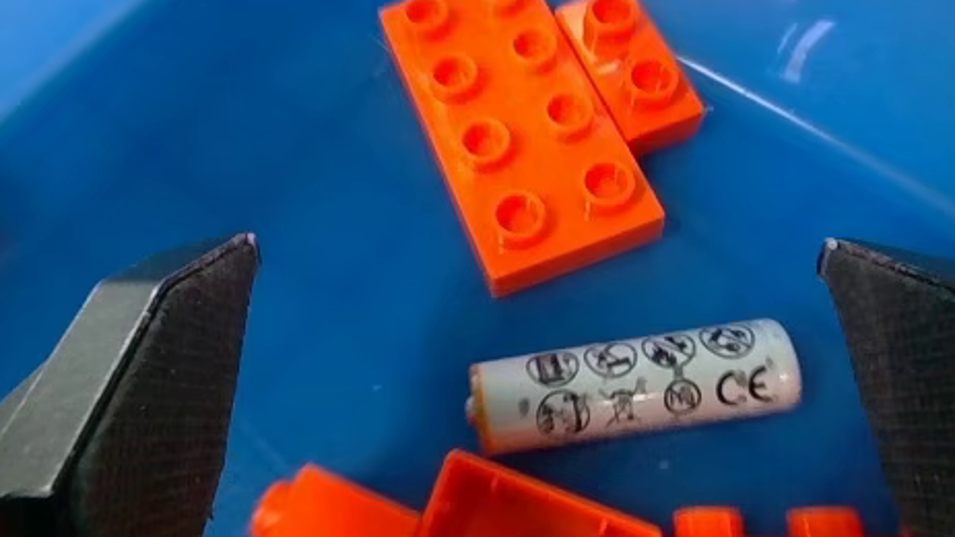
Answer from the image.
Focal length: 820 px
Prompt: If the battery at pixel 716,370 were mistakenly moved to exactly where the long orange block at pixel 547,184 is, would it shift to the right or left?
Response: left

Prompt: Suppose an object were set at the exact midpoint of the battery at pixel 716,370 and the long orange block at pixel 547,184. Would it show up left of the battery at pixel 716,370 in the image?
Response: yes

